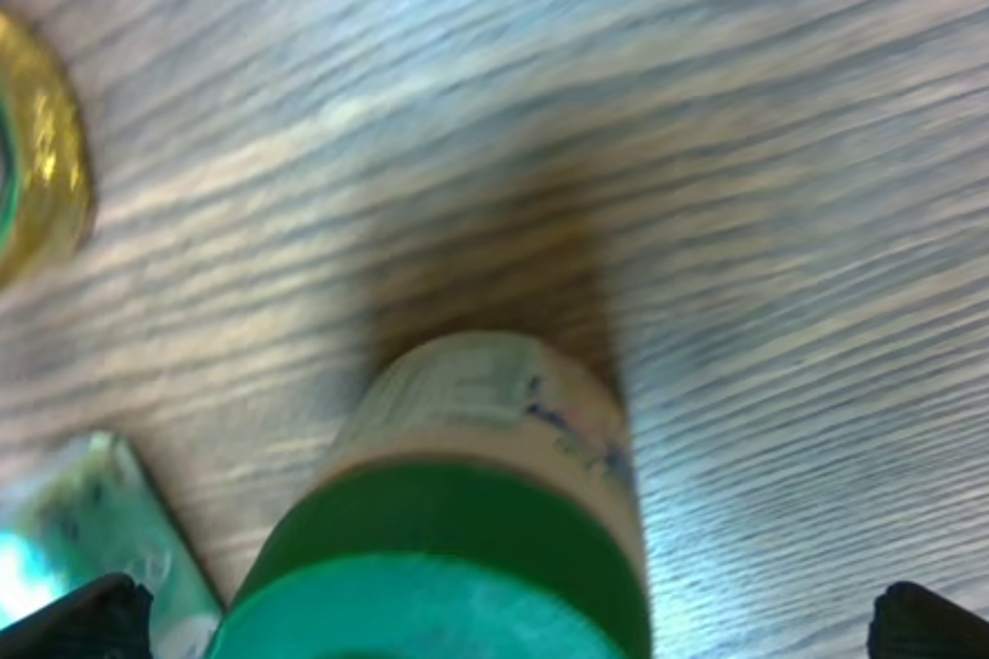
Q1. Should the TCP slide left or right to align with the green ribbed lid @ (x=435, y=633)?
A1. Left, as far as I can tell.

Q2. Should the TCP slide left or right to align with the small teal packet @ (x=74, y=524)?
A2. Left, as far as I can tell.

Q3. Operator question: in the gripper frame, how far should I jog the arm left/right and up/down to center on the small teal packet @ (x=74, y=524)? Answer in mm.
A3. You'd move 100 mm to the left and 29 mm down.

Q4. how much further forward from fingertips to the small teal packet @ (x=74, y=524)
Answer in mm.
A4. About 55 mm along the axis.

